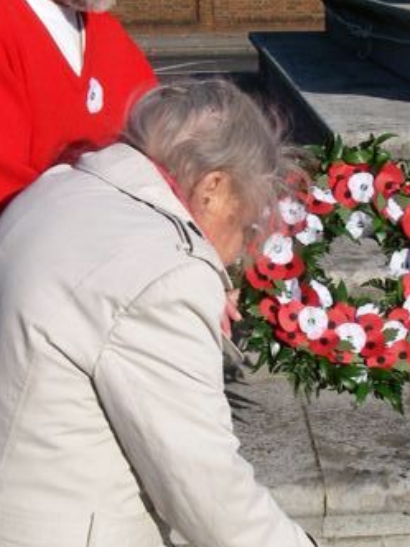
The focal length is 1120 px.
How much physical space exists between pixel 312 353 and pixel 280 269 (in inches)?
9.3

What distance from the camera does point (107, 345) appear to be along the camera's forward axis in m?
1.58

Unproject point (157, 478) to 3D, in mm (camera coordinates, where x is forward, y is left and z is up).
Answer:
(1651, 70, -301)

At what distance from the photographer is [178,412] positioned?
1.60m

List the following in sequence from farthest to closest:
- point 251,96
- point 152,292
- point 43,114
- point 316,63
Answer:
point 316,63 > point 43,114 > point 251,96 > point 152,292

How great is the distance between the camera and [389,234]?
3.13 m

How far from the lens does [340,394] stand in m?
3.15

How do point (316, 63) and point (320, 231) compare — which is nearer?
point (320, 231)

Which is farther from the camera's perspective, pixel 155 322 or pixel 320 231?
pixel 320 231

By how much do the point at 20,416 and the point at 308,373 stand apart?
137 centimetres

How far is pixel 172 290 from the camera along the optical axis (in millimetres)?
1574

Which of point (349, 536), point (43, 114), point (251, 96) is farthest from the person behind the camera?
point (349, 536)

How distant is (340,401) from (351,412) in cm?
8

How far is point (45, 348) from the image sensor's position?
5.29 ft

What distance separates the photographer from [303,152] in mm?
2322

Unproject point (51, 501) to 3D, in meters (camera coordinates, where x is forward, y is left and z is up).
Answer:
(1.72, 0.23, -0.35)

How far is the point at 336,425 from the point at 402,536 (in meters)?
0.41

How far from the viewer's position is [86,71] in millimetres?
2361

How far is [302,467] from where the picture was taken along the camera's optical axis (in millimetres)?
2756

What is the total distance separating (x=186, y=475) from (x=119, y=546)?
0.74 feet

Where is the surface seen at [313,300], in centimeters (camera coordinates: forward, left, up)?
(297, -29, -7)

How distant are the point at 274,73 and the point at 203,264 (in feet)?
16.6
